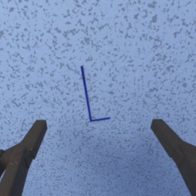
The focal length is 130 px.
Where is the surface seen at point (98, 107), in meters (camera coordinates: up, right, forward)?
(-0.012, 0.001, 0.170)

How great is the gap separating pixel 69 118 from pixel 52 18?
11.6 cm

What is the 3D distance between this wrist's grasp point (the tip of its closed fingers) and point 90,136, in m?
0.082

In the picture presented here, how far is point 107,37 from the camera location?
0.135m

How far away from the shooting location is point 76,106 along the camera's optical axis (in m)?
0.166

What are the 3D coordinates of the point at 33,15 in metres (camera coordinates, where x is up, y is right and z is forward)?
(0.077, -0.061, 0.118)

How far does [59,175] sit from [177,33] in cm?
26.5

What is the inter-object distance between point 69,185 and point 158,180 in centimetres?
16.8

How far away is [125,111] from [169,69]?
72 millimetres

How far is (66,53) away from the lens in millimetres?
136

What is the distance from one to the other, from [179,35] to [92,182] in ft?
0.850

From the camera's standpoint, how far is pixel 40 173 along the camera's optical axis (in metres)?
0.215

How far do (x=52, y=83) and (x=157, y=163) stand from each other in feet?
0.723

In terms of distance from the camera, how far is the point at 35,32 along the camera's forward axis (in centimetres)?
12.4

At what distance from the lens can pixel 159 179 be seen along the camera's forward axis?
0.255 m

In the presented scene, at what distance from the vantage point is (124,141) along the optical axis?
0.662 feet

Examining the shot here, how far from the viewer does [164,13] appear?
13.2 centimetres

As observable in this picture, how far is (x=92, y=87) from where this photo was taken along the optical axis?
0.157m

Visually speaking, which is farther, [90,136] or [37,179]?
[37,179]

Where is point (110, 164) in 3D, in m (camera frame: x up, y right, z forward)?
(-0.113, 0.020, 0.222)

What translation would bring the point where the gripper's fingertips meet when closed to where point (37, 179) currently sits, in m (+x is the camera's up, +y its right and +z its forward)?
(-0.118, -0.106, 0.103)
